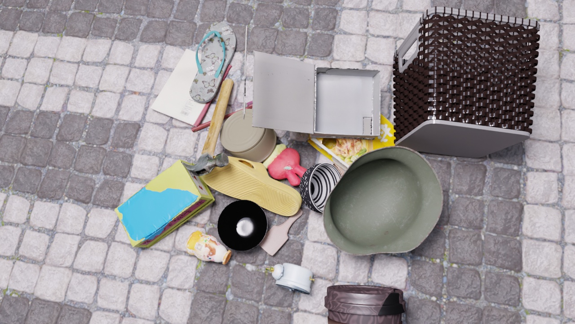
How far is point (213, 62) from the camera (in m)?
1.12
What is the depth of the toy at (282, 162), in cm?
105.0
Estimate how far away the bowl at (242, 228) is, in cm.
101.5
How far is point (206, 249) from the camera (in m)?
0.97
